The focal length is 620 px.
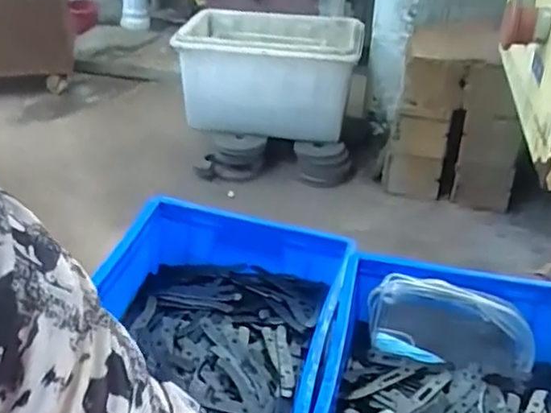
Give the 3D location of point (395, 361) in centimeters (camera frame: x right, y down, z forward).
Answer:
(15.0, 19.4, 76.7)

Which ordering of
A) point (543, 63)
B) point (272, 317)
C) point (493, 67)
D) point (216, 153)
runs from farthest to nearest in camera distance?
point (216, 153)
point (493, 67)
point (272, 317)
point (543, 63)

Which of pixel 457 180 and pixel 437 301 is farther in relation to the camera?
pixel 457 180

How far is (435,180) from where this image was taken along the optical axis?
2.223m

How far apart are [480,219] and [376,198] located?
399mm

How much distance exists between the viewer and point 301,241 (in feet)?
2.791

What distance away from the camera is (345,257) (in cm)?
80.0

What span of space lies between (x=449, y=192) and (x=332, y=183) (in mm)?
489

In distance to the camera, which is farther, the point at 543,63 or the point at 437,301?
the point at 437,301

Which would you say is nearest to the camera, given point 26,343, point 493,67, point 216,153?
point 26,343

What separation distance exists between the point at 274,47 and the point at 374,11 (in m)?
0.693

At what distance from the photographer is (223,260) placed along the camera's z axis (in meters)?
0.910

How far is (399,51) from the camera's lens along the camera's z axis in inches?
103.67

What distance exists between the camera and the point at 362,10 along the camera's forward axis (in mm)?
2784

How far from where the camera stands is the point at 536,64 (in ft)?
1.733

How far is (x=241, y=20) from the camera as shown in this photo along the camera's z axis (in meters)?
2.346

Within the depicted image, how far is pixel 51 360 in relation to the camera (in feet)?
0.501

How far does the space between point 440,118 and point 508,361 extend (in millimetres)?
1500

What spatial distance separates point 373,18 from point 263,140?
0.800 meters

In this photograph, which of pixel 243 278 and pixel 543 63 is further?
pixel 243 278

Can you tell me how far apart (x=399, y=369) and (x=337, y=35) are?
1.598m

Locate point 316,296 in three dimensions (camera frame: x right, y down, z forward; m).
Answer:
(0.056, 0.124, 0.843)

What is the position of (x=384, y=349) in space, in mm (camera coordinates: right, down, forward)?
(140, 184, 782)
